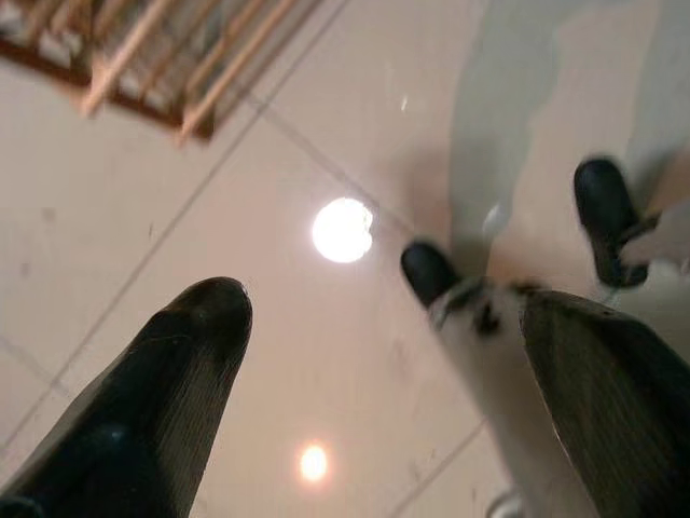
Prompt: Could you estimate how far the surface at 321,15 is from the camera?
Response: ~611 mm

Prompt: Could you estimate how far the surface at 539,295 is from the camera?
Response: ~97 mm

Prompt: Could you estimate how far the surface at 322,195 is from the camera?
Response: ~659 mm

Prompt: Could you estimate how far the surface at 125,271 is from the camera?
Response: ~694 mm

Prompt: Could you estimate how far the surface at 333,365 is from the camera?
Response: ~688 mm

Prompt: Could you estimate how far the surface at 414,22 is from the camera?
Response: ~610 mm

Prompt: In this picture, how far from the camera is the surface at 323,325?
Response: ~679 mm

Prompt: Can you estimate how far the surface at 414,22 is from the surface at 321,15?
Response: ~130 mm

